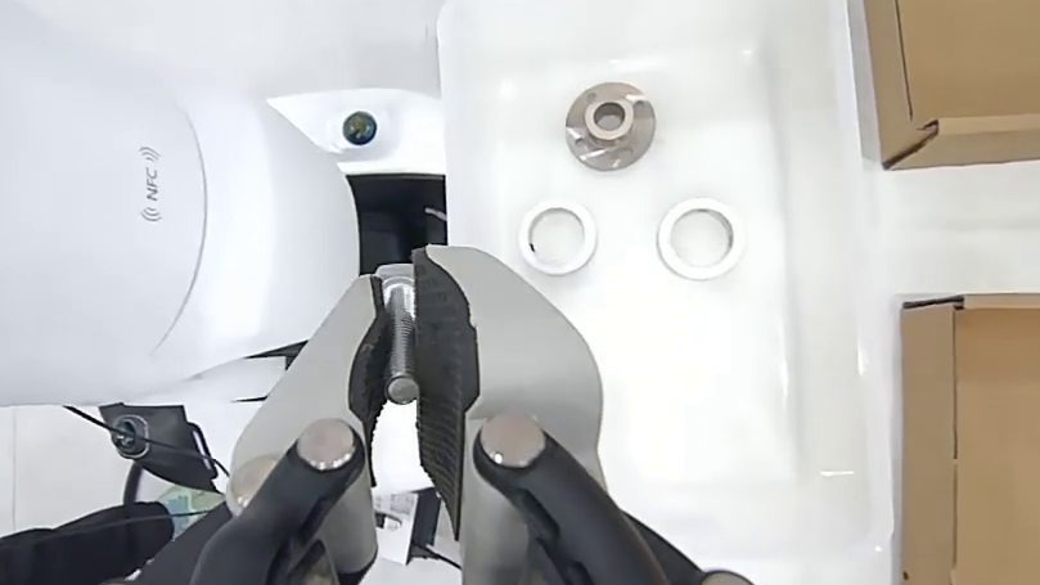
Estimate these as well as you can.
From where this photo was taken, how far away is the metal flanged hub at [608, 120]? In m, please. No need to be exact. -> 0.39 m.
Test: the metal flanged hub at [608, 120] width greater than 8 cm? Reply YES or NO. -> NO.
